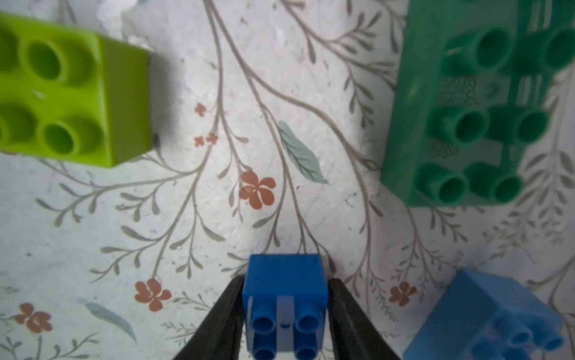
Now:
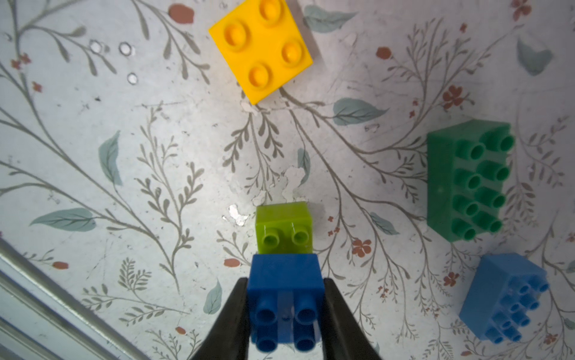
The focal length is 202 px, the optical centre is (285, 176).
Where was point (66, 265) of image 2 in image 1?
out of view
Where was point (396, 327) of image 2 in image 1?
hidden
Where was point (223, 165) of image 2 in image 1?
out of view
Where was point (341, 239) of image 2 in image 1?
[221, 162]
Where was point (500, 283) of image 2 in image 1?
[481, 317]
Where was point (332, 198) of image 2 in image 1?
[204, 63]
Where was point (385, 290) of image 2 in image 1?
hidden
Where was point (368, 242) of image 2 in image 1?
[271, 183]
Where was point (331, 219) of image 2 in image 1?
[201, 110]
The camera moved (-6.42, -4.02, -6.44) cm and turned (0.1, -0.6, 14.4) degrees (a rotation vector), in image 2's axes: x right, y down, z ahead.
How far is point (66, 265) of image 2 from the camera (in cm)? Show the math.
In image 1: out of view, so can't triangulate
Depth by eye ≈ 12.7 cm
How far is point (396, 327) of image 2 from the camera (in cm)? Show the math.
In image 1: hidden, so can't triangulate
Depth by eye ≈ 17.8 cm
